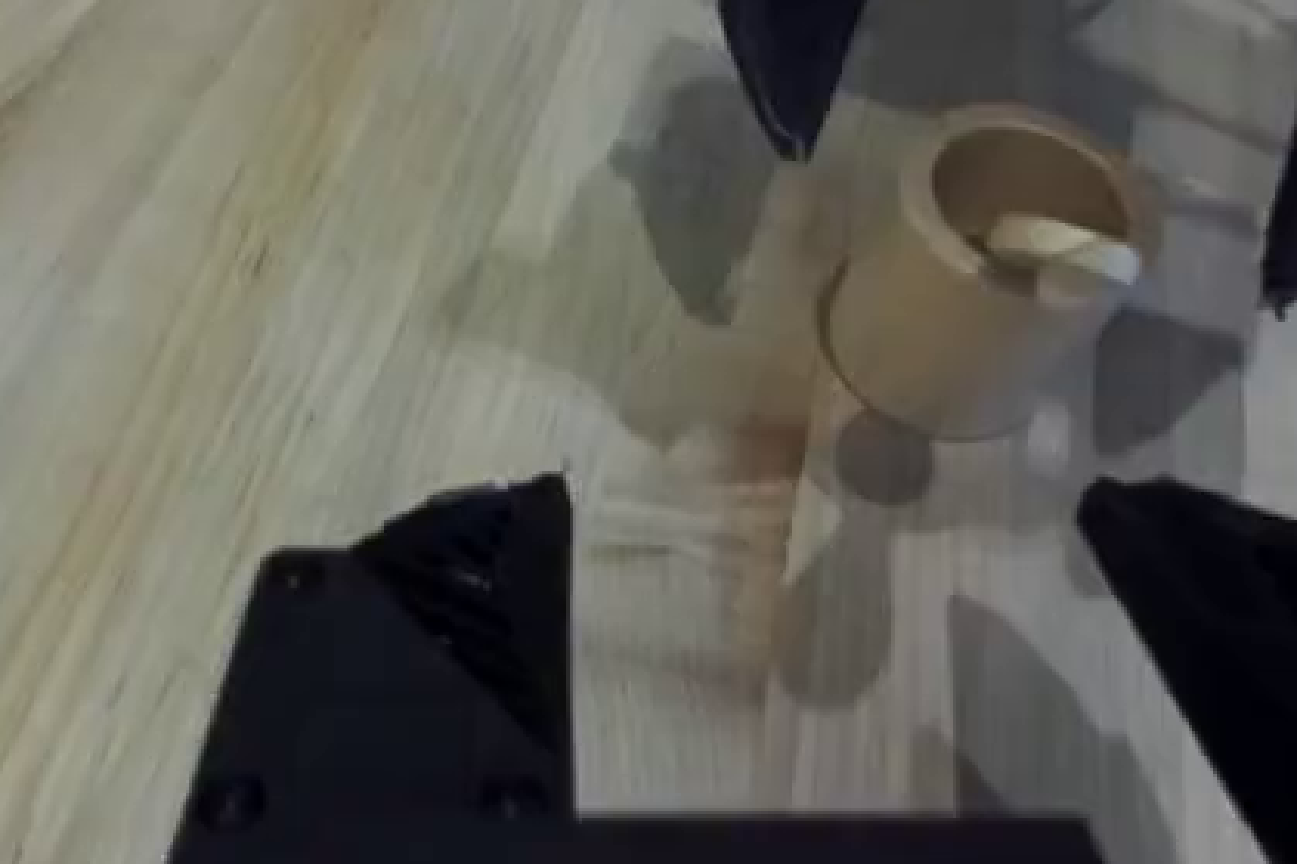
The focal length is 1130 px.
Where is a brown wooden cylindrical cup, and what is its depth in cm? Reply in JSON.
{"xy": [948, 332], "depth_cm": 25.3}
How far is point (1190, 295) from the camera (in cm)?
31.3
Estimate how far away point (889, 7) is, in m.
0.365
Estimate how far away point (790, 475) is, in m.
0.273
